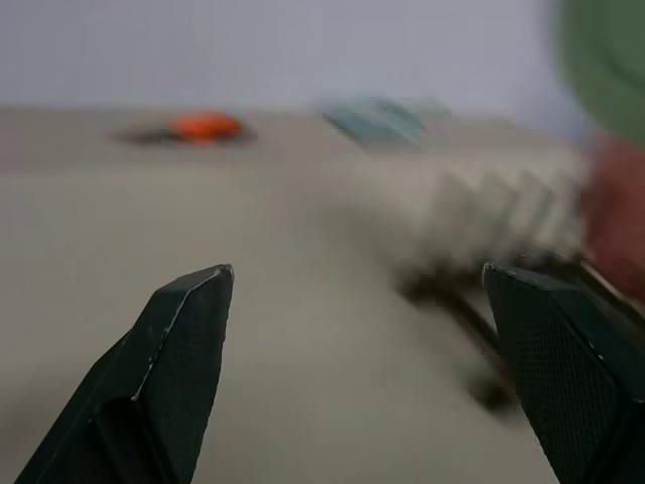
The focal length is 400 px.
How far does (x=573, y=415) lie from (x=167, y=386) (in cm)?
6.8

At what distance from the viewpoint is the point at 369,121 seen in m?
0.610

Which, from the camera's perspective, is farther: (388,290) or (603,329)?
(388,290)

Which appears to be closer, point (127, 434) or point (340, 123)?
point (127, 434)

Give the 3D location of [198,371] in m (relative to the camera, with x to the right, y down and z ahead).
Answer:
(-0.024, 0.024, 0.075)

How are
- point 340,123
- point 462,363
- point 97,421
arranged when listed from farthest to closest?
point 340,123 > point 462,363 > point 97,421

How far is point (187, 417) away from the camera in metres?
0.070

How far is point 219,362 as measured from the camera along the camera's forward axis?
90 mm

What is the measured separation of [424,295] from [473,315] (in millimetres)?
36

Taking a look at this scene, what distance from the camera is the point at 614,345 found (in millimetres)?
62

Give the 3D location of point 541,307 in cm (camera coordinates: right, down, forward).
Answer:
(4.2, 1.2, 7.6)

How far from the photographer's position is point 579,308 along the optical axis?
7.0cm

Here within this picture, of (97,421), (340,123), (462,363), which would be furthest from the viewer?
(340,123)

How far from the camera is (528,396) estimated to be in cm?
8.2

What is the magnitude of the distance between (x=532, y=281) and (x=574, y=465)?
0.111 feet

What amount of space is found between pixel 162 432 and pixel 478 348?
23.7 cm

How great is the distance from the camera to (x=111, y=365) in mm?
61

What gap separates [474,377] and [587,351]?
191 millimetres

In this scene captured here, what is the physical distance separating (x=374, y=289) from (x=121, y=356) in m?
0.238

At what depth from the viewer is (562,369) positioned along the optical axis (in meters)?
0.070

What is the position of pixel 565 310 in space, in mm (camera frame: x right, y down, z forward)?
(43, 12, 70)

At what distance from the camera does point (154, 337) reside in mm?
65
